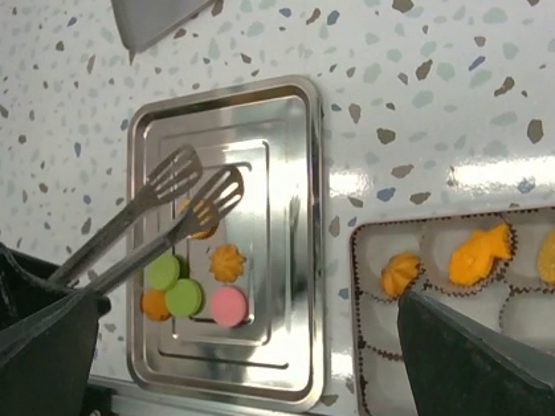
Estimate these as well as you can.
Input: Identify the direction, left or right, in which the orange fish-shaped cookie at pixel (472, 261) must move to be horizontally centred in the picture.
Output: left
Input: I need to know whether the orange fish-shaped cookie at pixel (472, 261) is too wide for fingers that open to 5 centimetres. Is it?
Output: nope
